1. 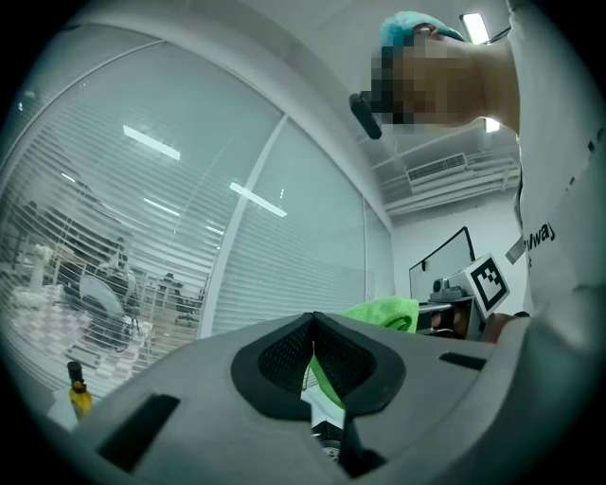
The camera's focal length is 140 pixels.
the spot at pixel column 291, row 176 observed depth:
75.4 cm
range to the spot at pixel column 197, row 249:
39.0 cm
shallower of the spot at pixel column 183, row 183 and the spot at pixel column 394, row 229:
the spot at pixel column 183, row 183
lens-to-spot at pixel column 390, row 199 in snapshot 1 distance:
230.9 cm
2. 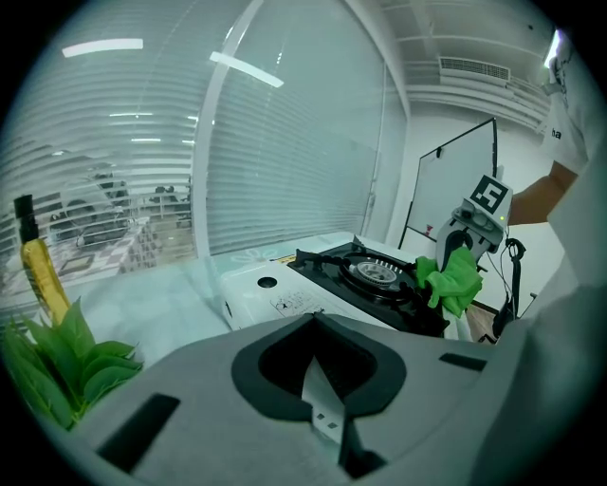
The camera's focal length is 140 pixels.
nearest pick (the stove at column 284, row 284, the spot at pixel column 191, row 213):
the stove at column 284, row 284
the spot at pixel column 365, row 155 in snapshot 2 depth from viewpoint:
83.8 cm
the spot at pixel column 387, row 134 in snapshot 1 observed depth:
156.0 cm
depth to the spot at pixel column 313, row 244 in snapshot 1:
79.0 cm
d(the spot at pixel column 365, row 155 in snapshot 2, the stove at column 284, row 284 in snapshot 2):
101.7 cm
